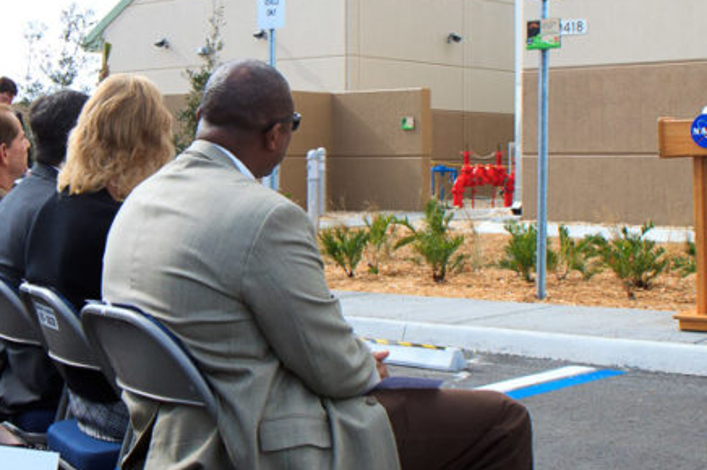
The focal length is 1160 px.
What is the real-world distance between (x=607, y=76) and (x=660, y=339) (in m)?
9.72

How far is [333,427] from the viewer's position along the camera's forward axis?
2.88 meters

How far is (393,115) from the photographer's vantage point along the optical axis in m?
24.6

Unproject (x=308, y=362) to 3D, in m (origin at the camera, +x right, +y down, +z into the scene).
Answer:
(-0.11, 0.30, 2.81)

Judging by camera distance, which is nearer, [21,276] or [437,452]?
[437,452]

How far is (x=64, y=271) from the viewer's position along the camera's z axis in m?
3.80

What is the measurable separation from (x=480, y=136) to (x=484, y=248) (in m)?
16.4

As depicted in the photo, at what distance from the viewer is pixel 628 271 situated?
34.1 ft

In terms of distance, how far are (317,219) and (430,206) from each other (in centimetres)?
410

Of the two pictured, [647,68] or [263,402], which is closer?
[263,402]

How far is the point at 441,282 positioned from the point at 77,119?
23.5 feet

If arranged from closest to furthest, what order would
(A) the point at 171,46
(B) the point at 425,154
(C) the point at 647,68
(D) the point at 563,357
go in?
(D) the point at 563,357 < (C) the point at 647,68 < (B) the point at 425,154 < (A) the point at 171,46

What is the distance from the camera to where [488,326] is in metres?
8.70

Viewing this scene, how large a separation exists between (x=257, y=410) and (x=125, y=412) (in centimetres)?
96

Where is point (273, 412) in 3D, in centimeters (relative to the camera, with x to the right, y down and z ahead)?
(-20, 43, 285)

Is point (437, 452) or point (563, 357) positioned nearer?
point (437, 452)

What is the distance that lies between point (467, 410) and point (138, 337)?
892mm

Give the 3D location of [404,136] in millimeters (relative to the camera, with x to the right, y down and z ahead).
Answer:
(1054, -2076, 24519)

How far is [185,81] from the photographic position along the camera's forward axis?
2893 centimetres

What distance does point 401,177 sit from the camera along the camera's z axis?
973 inches

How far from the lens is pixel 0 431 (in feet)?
12.2

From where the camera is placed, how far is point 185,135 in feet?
54.2

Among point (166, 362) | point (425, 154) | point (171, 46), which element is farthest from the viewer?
point (171, 46)
